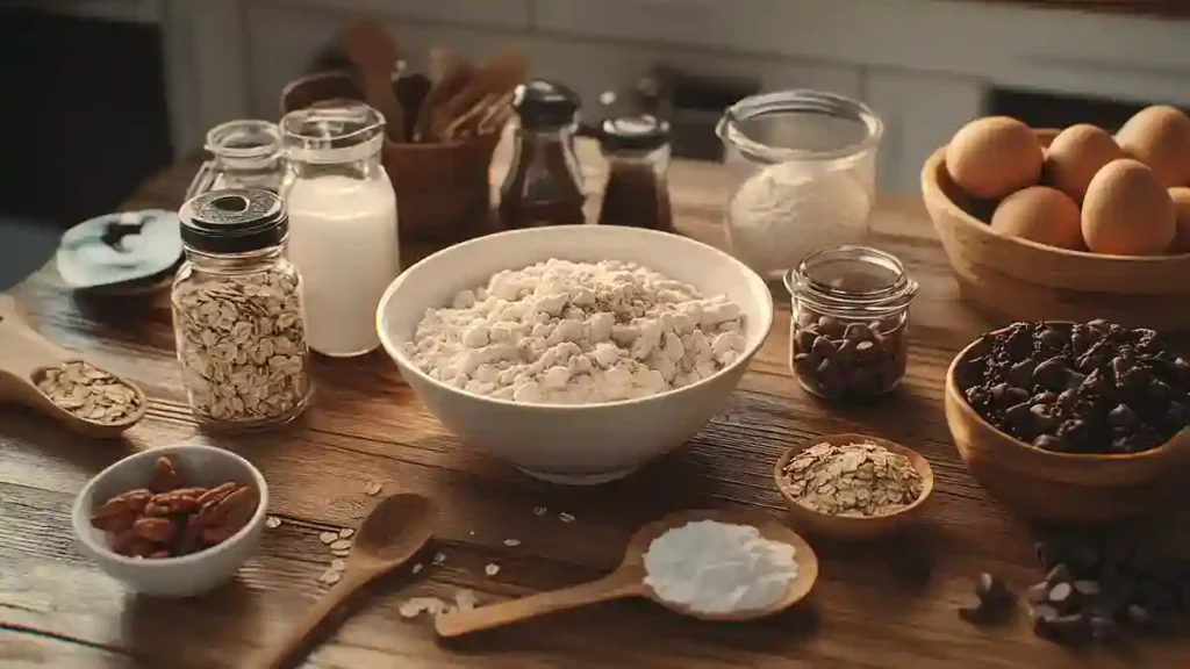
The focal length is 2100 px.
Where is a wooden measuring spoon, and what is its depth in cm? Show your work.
Pixel: (635, 578)
Endpoints: (435, 621), (809, 546)
Size in pixels = √((809 - 435)² + (621 - 546)²) = 381 px
True size ≈ 18.6 cm
Depth = focal length · true size / size in pixels = 2100 · 18.6 / 381 = 102.5 cm
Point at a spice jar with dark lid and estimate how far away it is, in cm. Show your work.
Pixel: (239, 311)
Endpoints: (228, 189), (249, 425)
Size in pixels = √((249 - 228)² + (425 - 189)²) = 237 px
True size ≈ 12.9 cm
Depth = focal length · true size / size in pixels = 2100 · 12.9 / 237 = 114.3 cm
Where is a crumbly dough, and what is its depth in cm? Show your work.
Pixel: (578, 335)
Endpoints: (406, 344), (744, 330)
Size in pixels = √((744 - 406)² + (344 - 330)²) = 338 px
True size ≈ 18.0 cm
Depth = focal length · true size / size in pixels = 2100 · 18.0 / 338 = 111.8 cm
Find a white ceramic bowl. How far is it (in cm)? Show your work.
Pixel: (573, 425)
Endpoints: (387, 350), (754, 353)
Size in pixels = √((754 - 387)² + (353 - 350)²) = 367 px
True size ≈ 19.2 cm
Depth = focal length · true size / size in pixels = 2100 · 19.2 / 367 = 109.9 cm
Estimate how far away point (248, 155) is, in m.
1.27
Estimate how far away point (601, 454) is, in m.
1.08
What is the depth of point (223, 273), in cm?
114.2
